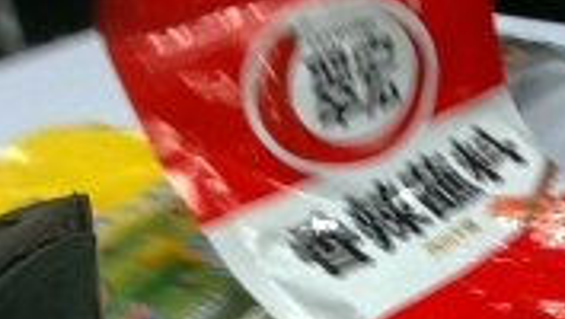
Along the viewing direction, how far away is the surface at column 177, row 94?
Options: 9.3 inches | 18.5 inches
9.3 inches

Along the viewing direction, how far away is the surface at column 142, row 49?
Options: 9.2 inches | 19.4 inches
9.2 inches

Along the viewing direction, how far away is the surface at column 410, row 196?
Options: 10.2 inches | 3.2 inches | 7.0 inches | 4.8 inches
10.2 inches

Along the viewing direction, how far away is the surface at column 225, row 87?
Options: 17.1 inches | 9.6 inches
9.6 inches

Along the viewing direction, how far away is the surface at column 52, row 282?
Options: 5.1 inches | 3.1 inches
3.1 inches

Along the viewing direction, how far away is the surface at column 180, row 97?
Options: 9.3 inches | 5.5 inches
9.3 inches

